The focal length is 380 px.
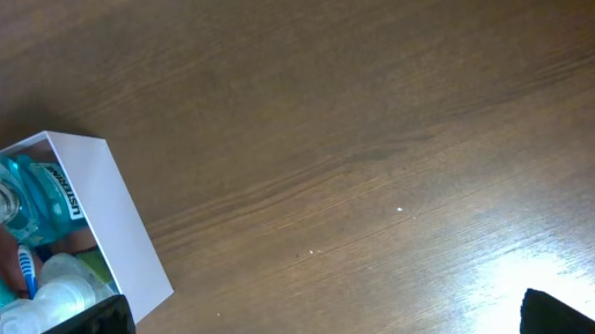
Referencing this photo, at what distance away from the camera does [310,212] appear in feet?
1.372

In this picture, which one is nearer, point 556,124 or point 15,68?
point 556,124

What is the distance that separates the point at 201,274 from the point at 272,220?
10.2cm

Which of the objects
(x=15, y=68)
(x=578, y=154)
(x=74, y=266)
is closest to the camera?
(x=74, y=266)

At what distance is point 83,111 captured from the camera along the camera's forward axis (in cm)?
43.5

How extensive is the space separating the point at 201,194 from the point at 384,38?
26.7 centimetres

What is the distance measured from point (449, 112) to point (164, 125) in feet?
1.042

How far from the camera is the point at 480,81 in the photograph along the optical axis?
1.338ft

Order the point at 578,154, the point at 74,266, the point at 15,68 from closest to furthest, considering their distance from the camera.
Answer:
the point at 74,266, the point at 578,154, the point at 15,68

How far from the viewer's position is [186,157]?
1.401ft

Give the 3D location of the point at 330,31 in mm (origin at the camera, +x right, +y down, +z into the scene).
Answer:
(37, -150, 419)

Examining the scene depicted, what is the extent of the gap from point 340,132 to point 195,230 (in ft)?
0.648

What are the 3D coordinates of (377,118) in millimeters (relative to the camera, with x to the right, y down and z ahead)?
(90, -54, 415)

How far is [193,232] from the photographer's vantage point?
426 mm

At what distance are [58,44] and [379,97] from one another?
1.204 feet

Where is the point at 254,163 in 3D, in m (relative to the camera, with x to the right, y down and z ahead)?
(-0.048, -0.004, 0.422)

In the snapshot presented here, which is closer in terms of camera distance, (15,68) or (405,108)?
(405,108)

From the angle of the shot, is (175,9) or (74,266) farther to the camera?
(175,9)

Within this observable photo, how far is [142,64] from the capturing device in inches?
16.98

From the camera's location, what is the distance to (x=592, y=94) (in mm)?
400

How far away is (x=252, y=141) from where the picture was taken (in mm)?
423

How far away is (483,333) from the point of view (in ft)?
1.328

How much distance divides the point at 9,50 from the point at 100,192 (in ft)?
0.706
